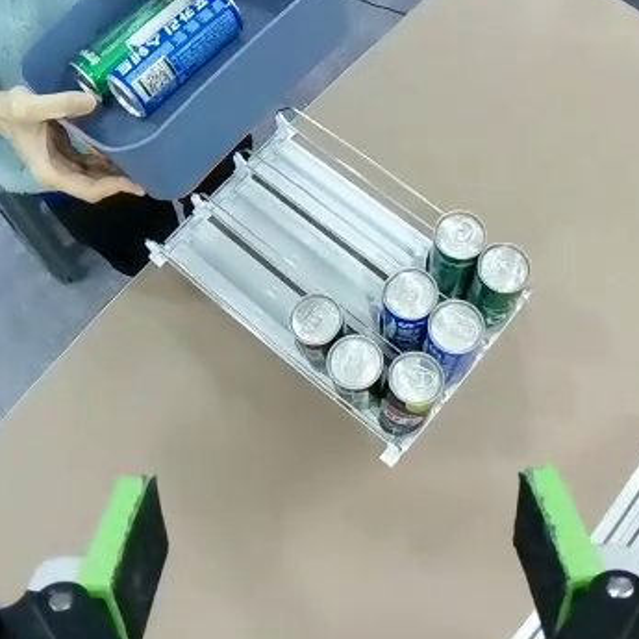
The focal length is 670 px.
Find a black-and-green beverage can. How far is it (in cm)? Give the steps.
Position in the image: (460, 236)
Opposite edges: (432, 245), (474, 260)
Span in the image = sqrt((474 - 432)**2 + (260 - 245)**2) = 45 px
Real span ~ 4.2 cm
Depth = focal length * real span / span in the image = 670 * 4.2 / 45 = 62.5 cm
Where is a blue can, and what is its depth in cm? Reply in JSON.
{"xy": [210, 23], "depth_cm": 57.2}
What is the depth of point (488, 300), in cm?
63.3
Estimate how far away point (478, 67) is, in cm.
87.3
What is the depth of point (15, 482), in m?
0.696
